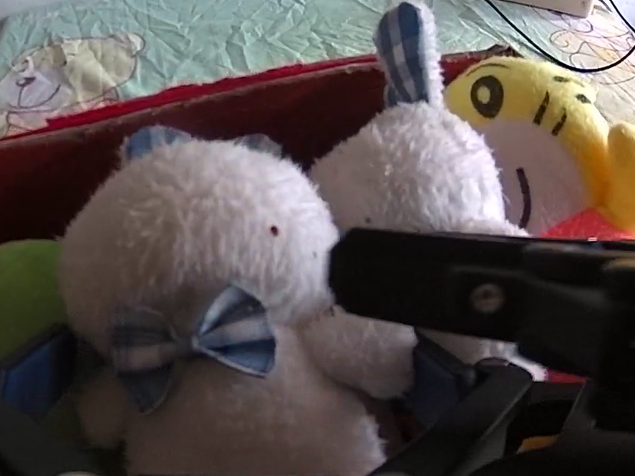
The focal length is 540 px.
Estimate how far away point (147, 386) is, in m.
0.114
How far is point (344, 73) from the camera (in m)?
0.236
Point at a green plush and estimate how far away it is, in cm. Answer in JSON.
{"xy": [11, 295], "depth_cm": 15.6}
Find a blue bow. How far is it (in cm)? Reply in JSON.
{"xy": [233, 334], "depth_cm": 11.5}
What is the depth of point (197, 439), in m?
0.107
